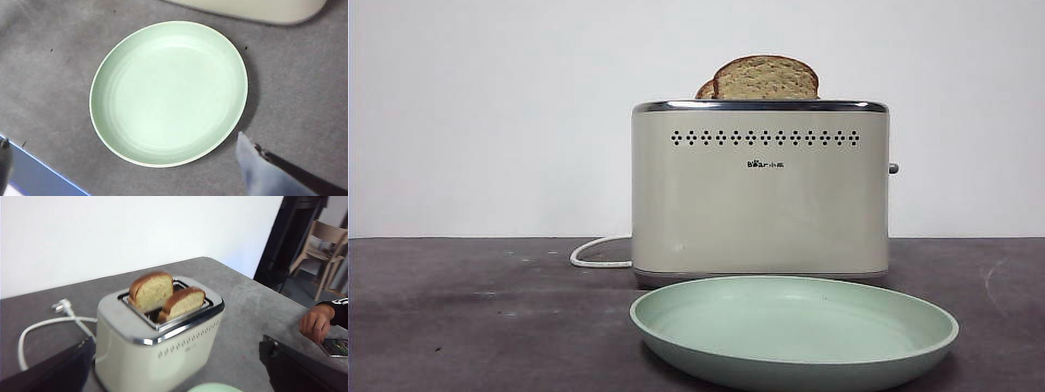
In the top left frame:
**Question:** Does the plate @ (170, 93) measure less than 0.1 meters from side to side?
**Answer:** no

